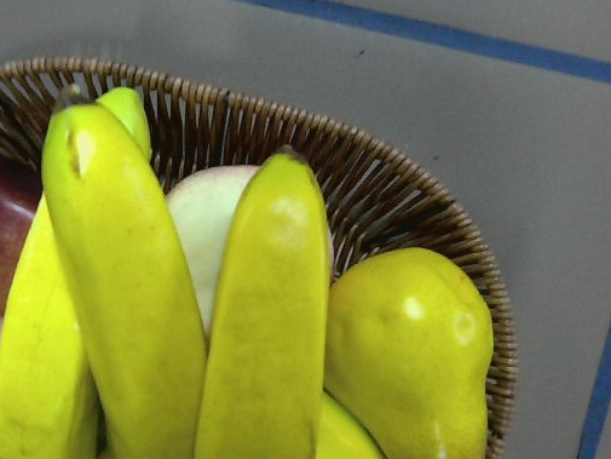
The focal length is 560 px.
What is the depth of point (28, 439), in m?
0.189
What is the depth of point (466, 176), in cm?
28.1
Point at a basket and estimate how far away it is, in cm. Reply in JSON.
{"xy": [386, 204], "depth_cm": 25.8}
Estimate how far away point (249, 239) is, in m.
0.180
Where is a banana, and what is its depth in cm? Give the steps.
Position in the image: (260, 412)
Endpoints: (214, 321), (324, 334)
Span in the image = √((324 − 214)² + (334 − 321)²) = 111 px
True span ≈ 3.6 cm
Distance from the camera = focal length × true span / span in the image = 560 × 3.6 / 111 = 18.2 cm
